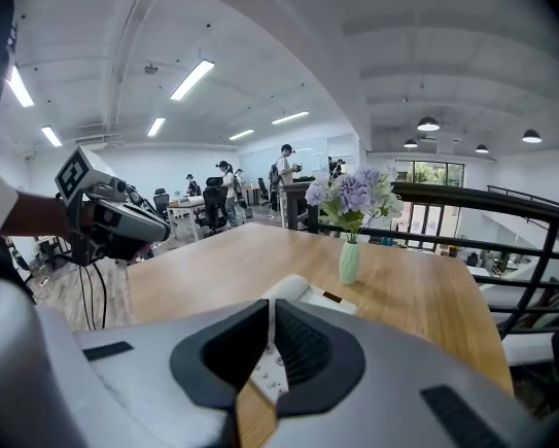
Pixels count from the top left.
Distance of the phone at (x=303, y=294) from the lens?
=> 31 centimetres
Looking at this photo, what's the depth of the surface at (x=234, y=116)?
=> 450 centimetres
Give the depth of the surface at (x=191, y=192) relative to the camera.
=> 444 centimetres
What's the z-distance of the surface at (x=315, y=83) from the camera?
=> 315 centimetres
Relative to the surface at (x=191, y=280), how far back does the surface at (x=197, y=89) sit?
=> 225 centimetres
